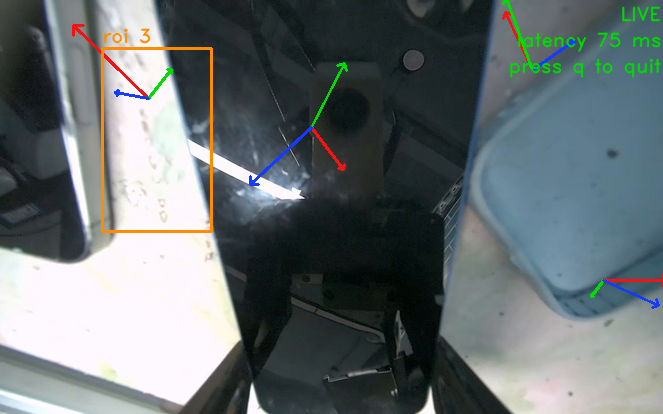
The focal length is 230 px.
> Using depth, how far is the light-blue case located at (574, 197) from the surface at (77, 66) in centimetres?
About 14.2 cm
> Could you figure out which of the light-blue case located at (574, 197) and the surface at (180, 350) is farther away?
The surface at (180, 350)
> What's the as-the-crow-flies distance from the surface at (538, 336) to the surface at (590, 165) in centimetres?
About 6.5 cm
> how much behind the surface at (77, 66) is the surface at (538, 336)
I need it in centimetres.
About 3.4 cm
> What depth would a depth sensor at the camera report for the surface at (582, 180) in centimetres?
About 7.0 cm
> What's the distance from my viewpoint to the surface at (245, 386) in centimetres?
About 7.0 cm
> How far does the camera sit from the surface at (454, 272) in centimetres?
About 8.2 cm
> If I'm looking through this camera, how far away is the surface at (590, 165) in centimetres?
About 6.8 cm
